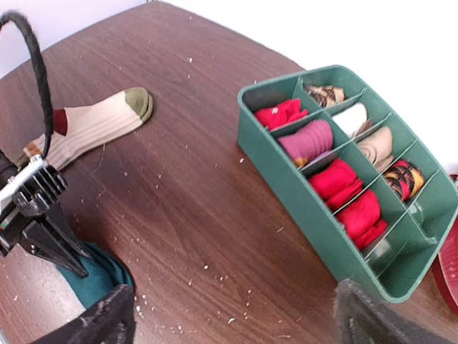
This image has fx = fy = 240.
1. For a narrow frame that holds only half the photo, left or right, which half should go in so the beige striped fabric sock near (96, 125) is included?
left
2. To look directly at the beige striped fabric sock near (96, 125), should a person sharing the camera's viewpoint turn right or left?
left
